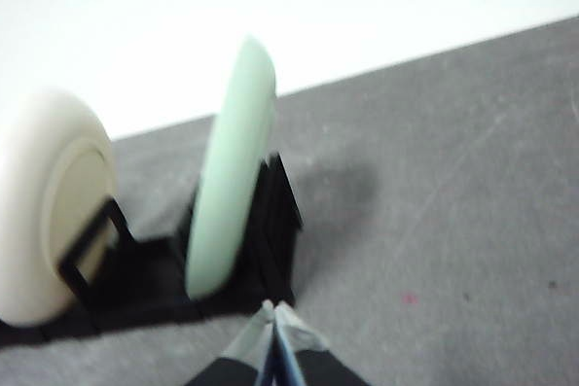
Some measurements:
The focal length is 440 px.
**How far is the green plate near x=234, y=160 beyond where the jaws currently end, along the gripper axis? I need it in centimeters.**
About 13.7 cm

**Say whether the arm needs to shift left or right to align with the green plate near x=234, y=160.**
Left

**What's the lateral misalignment of the cream plate near x=40, y=204 relative to the jaws? I need it in centimeters.**
Left: 16.6 cm

**how much up/down does the arm need to go, in the end effector's frame, to face the green plate near x=234, y=160 straight on
I need it in centimeters.**
Up: 1.9 cm

**Along the approach vector, what's the offset from the TCP to the cream plate near x=40, y=204? I need it in centimeters.**
About 18.4 cm

